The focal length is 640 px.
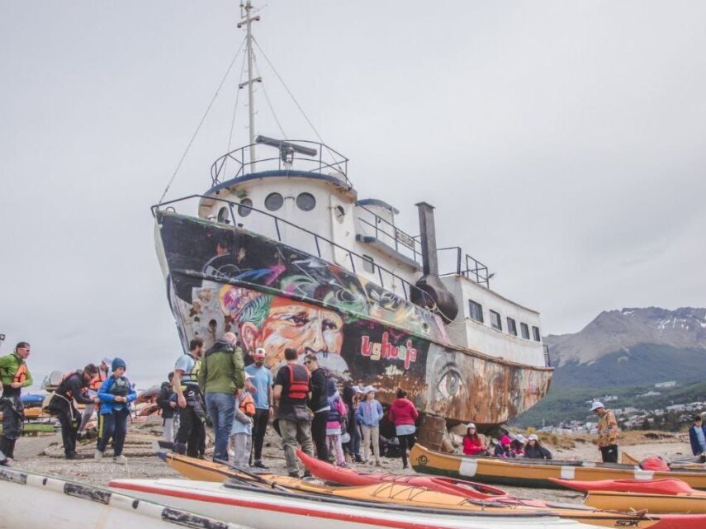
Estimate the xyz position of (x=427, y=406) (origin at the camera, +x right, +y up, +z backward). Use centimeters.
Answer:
(188, -360, -1611)

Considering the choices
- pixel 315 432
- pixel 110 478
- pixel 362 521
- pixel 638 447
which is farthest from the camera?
pixel 638 447

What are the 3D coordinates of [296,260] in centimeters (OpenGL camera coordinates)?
(-119, 8, -1350)

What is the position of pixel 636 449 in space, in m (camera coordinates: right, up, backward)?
(15.89, -10.38, -35.47)

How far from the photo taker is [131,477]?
296 inches

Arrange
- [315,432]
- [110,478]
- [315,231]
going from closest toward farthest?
[110,478]
[315,432]
[315,231]

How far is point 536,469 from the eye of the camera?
1039cm

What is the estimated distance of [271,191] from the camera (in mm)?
16045

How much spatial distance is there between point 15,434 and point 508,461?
7.43 m

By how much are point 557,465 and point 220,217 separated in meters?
10.1

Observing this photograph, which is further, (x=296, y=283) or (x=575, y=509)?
(x=296, y=283)

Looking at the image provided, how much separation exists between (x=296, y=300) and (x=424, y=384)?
4.59m

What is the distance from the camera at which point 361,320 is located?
46.7 feet

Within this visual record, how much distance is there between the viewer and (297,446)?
28.7ft

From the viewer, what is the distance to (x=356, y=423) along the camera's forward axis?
1212 centimetres

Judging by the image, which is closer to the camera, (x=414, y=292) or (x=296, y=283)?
(x=296, y=283)

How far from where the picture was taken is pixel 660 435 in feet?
148

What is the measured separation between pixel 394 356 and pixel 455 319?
195 inches

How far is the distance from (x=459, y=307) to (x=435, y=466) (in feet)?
28.9

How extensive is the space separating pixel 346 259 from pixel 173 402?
7141mm

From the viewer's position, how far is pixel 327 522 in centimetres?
446

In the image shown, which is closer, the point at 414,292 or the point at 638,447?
the point at 414,292

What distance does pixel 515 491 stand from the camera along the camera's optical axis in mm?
10191
